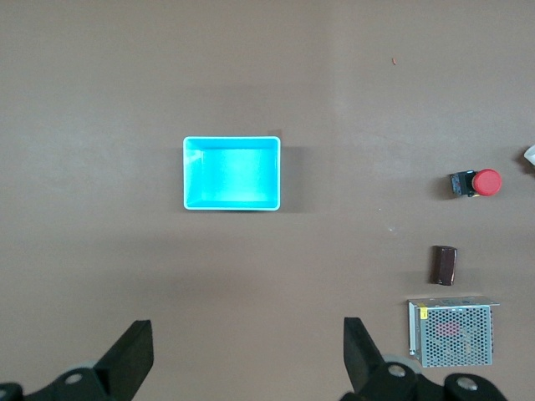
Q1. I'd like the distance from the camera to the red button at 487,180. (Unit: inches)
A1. Close to 18.2in.

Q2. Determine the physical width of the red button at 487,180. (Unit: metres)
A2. 0.040m

